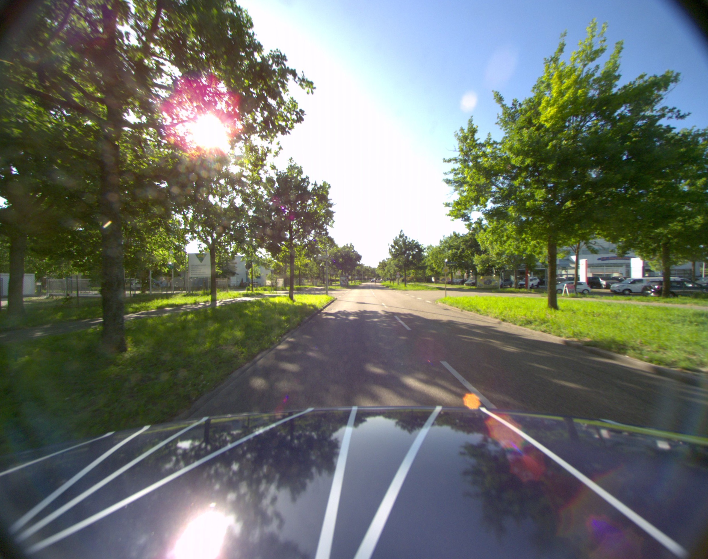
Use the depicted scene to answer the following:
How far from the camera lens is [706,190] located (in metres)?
13.5

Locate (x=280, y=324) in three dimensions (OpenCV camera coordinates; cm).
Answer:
(-259, 149, 867)

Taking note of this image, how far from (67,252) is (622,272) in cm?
6648

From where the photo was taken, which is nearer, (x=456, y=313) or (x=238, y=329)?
(x=238, y=329)

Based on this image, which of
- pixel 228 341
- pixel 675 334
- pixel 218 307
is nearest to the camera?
pixel 228 341

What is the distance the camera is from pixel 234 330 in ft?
25.5

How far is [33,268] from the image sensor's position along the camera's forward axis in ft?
103

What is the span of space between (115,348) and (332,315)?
315 inches

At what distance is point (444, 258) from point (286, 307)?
37504 mm

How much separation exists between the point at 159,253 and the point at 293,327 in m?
18.2

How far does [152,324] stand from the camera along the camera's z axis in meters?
8.41

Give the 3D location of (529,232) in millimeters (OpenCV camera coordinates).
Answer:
(6509, -1862, 9278)

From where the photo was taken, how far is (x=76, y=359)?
458cm

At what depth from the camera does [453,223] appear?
459 inches

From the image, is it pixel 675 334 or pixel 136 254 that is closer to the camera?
pixel 675 334

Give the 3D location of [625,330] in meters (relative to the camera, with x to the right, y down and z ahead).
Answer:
(7.48, 1.33, 6.88)

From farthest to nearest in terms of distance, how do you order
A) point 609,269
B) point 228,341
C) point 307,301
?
point 609,269
point 307,301
point 228,341

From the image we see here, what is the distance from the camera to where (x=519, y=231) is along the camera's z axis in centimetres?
875

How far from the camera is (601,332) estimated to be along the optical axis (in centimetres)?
699

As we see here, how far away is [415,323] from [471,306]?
15.2ft

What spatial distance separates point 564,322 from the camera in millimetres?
8172

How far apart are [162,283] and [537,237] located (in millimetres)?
23926

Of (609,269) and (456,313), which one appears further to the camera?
(609,269)
